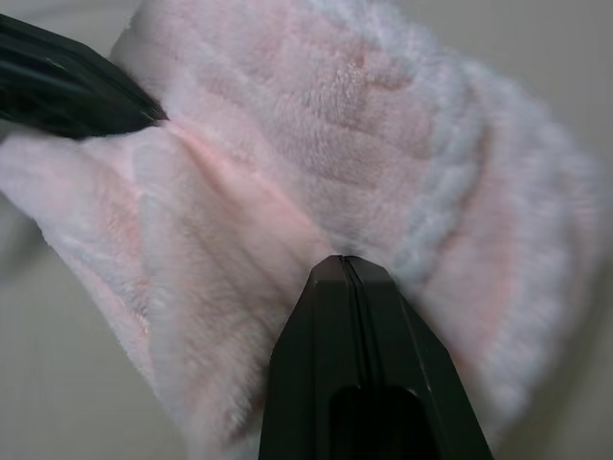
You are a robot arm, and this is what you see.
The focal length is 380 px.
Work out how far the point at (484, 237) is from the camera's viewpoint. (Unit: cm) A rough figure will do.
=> About 8cm.
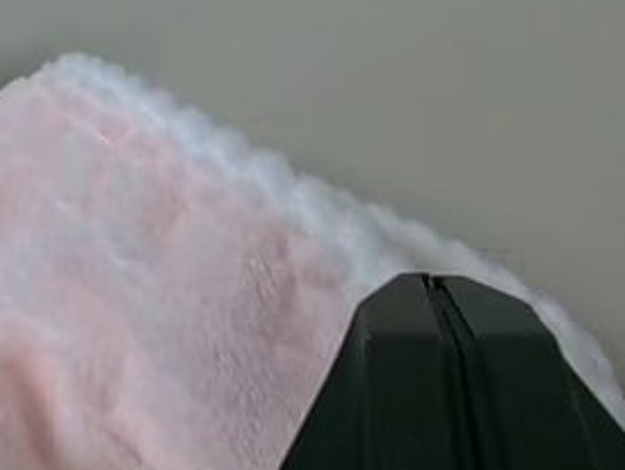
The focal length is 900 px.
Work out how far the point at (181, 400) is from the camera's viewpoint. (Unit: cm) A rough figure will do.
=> About 13cm.
